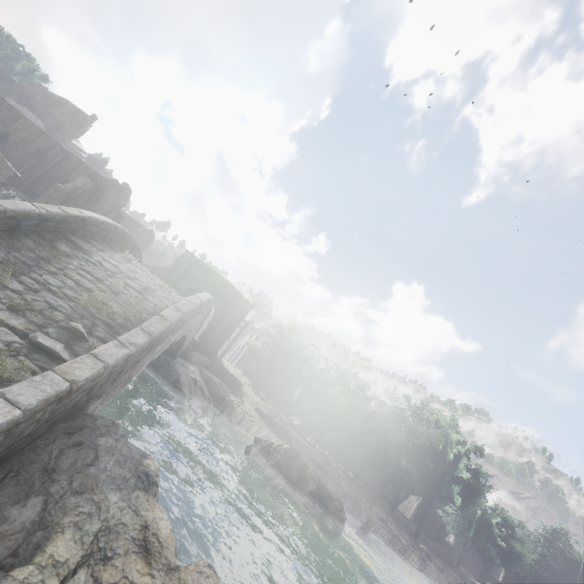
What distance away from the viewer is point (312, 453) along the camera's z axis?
26.1 meters

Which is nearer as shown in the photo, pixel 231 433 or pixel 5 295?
pixel 5 295

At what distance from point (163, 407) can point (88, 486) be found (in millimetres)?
10500

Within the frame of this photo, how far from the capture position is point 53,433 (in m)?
4.00

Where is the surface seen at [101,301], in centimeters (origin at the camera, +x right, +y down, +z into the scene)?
(-416, 21, 638)

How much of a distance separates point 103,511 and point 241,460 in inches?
486

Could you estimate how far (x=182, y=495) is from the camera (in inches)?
324

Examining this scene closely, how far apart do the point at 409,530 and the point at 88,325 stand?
37042 mm

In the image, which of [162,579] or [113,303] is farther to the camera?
[113,303]

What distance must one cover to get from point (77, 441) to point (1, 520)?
1207 mm

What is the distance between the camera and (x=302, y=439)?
90.9 ft

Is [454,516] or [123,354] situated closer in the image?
[123,354]

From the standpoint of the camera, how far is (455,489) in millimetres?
26359

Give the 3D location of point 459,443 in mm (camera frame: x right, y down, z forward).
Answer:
(16961, 15390, 29578)

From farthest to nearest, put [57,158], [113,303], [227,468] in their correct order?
[57,158], [227,468], [113,303]

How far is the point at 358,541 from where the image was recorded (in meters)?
18.4

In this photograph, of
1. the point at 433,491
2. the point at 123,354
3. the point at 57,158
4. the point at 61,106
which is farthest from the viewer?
the point at 61,106

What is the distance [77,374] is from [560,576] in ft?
174

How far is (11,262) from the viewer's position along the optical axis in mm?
5562

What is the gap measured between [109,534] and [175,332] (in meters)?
5.05

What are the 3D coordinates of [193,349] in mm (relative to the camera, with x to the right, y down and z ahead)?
(-7889, 4587, 23484)

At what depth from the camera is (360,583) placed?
1371cm

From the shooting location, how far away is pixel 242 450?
17062mm
